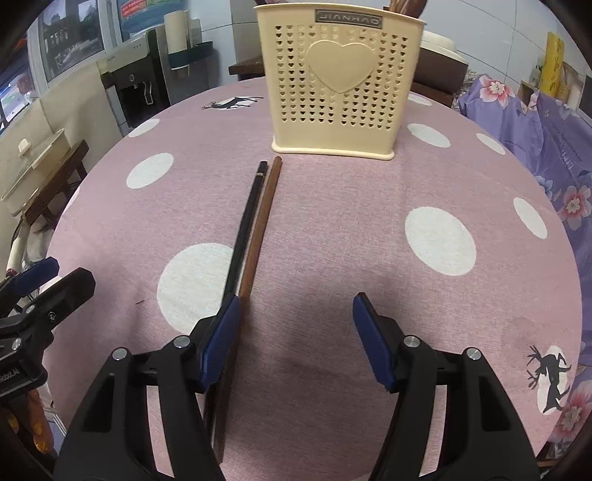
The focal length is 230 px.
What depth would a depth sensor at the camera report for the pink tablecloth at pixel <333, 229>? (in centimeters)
16.6 cm

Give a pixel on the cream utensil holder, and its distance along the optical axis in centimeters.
<339, 79>, 15.8 cm

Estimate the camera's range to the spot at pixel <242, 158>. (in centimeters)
22.7 cm

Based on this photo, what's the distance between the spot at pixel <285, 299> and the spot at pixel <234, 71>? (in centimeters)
87.8 cm

